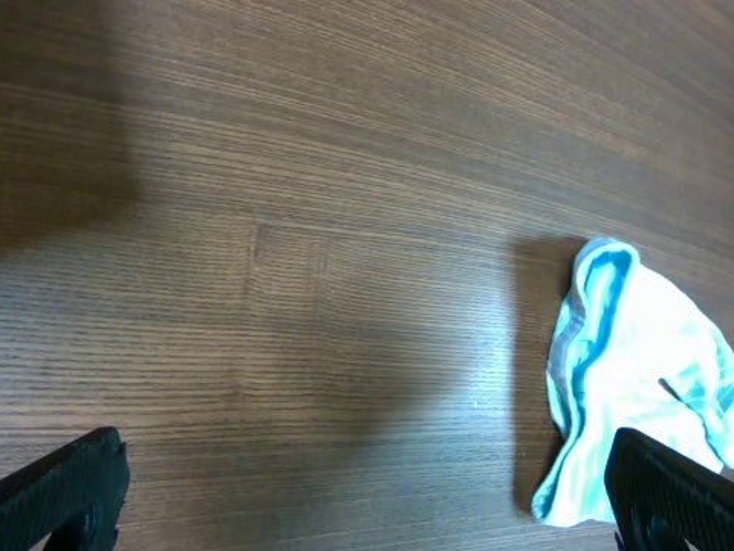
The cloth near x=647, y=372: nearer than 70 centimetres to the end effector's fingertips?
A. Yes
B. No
A
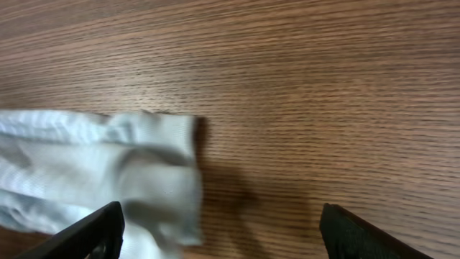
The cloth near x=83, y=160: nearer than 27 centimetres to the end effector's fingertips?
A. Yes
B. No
A
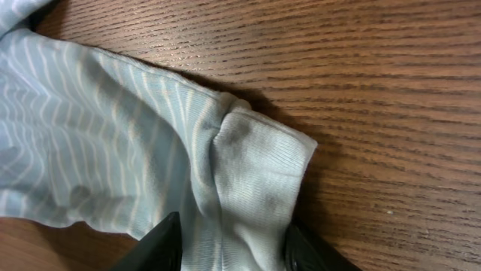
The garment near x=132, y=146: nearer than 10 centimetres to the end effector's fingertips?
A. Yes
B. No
A
